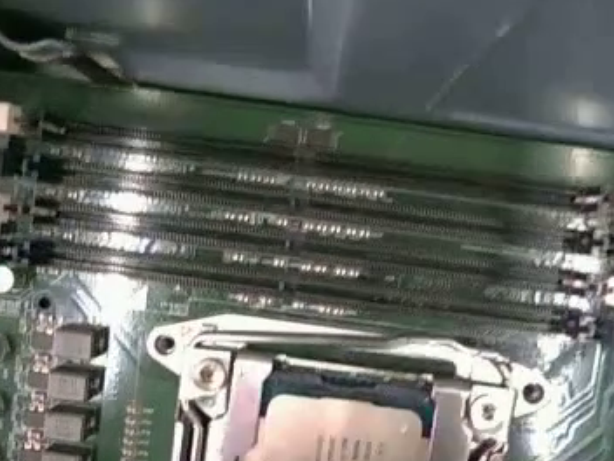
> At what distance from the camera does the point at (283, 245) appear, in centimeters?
17.6 cm from the camera.
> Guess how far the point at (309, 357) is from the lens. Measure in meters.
About 0.174 m.
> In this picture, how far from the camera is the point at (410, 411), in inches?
The depth is 6.7 in.
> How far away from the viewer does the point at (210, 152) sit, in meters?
0.176 m.
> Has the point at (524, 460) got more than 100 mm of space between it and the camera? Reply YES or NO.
YES
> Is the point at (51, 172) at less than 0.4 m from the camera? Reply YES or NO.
YES
